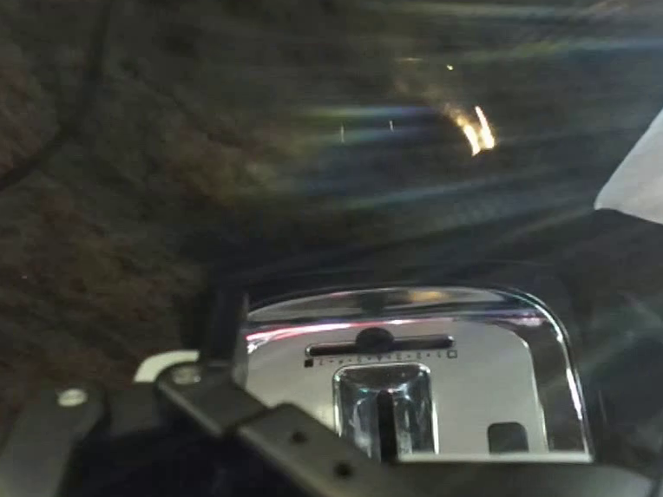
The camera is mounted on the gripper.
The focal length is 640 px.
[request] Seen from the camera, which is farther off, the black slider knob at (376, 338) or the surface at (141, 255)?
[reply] the surface at (141, 255)
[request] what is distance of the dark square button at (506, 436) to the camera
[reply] It's 22.1 centimeters away.
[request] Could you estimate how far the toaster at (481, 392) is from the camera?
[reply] 23.0 centimeters, roughly.
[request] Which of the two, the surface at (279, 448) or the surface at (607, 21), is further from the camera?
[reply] It would be the surface at (607, 21).
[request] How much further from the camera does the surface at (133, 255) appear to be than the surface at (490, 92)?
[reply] Depth difference is 5.6 centimeters.
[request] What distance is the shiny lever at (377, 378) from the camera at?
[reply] Approximately 23.6 centimeters.
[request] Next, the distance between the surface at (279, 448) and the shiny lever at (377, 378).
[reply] 15.0 centimeters
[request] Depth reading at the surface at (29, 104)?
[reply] Somewhere near 23.0 centimeters.
